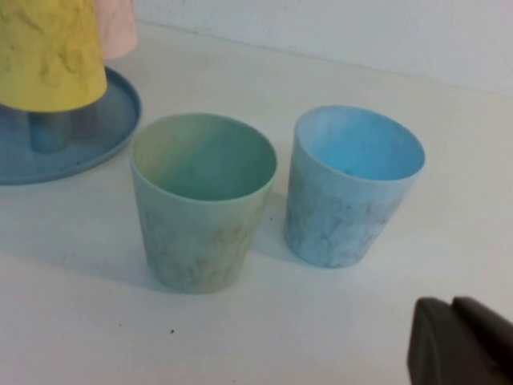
Operator: To keep the blue cup at (352, 184) in view, which half of the photo should you cover, the left or right?
Robot: left
Operator: If a scanner swept across the photo starting from its left edge, which would it reach first, the yellow cup at (50, 50) or the blue cup at (352, 184)?
Robot: the yellow cup
Operator: To set a cup down right next to the yellow cup at (50, 50), which side of the image should it go on, right or left?
Robot: left
Operator: If a scanner read this picture from top to bottom, which of the yellow cup at (50, 50) or the blue cup at (352, 184) would get scanned first?
Robot: the yellow cup
